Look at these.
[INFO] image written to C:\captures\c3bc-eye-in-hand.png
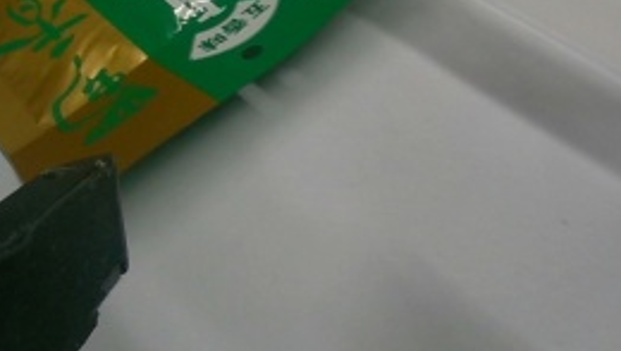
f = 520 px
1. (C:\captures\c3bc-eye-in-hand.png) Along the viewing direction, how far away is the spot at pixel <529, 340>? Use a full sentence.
The z-distance from the camera to the spot at pixel <529, 340> is 13.7 cm.
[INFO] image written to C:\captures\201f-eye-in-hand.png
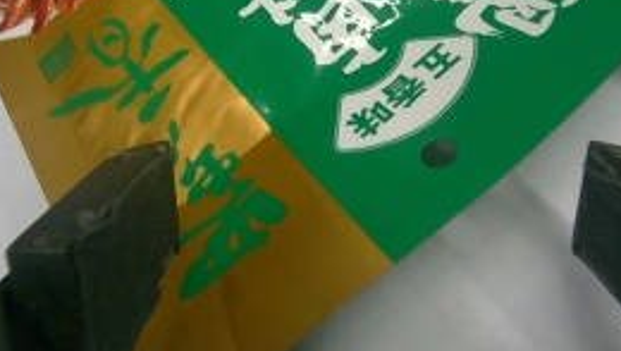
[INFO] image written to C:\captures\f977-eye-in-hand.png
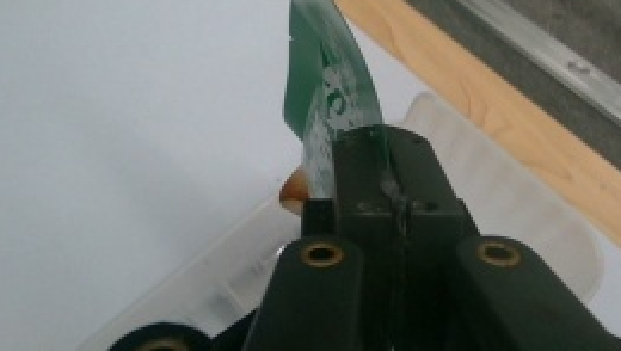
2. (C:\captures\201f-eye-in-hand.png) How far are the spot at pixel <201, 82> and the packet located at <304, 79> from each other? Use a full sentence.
The direct distance between the spot at pixel <201, 82> and the packet located at <304, 79> works out to 2.9 cm.
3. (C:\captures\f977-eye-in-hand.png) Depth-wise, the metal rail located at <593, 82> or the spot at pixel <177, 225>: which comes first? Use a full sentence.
Comparing the metal rail located at <593, 82> and the spot at pixel <177, 225>, the smaller distance from the camera belongs to the spot at pixel <177, 225>.
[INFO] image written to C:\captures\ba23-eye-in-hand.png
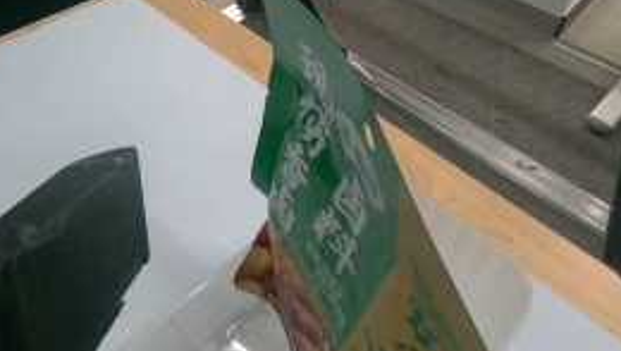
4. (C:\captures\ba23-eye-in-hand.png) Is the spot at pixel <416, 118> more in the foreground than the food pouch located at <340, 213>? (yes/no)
No.
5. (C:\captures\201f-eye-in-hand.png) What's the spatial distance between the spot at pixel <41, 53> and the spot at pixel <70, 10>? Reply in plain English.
Straight-line distance, the spot at pixel <41, 53> to the spot at pixel <70, 10>: 1.7 cm.
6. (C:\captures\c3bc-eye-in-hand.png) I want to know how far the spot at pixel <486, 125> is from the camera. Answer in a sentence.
The camera's distance to the spot at pixel <486, 125> comes out to 17.3 cm.
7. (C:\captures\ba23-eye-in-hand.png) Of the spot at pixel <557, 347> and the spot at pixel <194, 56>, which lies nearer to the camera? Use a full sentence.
For the spot at pixel <557, 347> versus the spot at pixel <194, 56>, closer to the camera is the spot at pixel <557, 347>.
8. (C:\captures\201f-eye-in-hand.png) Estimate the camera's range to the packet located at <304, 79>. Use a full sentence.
The photo places the packet located at <304, 79> at a depth of 13.2 cm.
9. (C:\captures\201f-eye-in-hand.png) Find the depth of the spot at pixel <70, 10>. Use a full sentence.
The distance from the camera to the spot at pixel <70, 10> is 17.0 cm.
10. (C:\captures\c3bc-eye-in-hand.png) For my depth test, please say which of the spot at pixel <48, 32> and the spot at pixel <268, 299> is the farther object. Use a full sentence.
Of the spot at pixel <48, 32> and the spot at pixel <268, 299>, the camera is farther from the spot at pixel <48, 32>.
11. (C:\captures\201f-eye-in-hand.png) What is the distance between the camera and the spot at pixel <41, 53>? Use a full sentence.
The estimated depth of the spot at pixel <41, 53> from the camera is 17.0 cm.
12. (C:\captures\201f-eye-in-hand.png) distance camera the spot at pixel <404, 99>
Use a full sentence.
The photo places the spot at pixel <404, 99> at a depth of 11.8 cm.
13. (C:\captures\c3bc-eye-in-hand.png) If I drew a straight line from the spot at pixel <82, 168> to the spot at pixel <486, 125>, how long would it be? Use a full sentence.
The segment joining the spot at pixel <82, 168> and the spot at pixel <486, 125> has a length of 13.2 cm.
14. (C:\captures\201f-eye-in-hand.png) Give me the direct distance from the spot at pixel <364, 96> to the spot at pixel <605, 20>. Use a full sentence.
Between the spot at pixel <364, 96> and the spot at pixel <605, 20>, the distance is 5.4 cm.
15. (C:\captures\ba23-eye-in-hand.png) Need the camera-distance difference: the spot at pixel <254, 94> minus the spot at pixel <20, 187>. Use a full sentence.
From the camera, the spot at pixel <254, 94> is more distant than the spot at pixel <20, 187> by 6.8 cm.
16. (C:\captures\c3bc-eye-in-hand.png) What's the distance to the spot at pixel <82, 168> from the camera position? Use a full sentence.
The distance between the lens and the spot at pixel <82, 168> is 8.2 cm.
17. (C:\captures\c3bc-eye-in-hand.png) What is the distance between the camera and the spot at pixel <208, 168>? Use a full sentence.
The spot at pixel <208, 168> is at a depth of 17.7 cm.
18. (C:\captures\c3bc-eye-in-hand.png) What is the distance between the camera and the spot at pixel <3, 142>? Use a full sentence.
The spot at pixel <3, 142> appears at a camera distance of 18.4 cm.
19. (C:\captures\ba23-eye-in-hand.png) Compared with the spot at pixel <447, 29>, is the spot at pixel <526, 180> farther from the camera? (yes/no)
No.
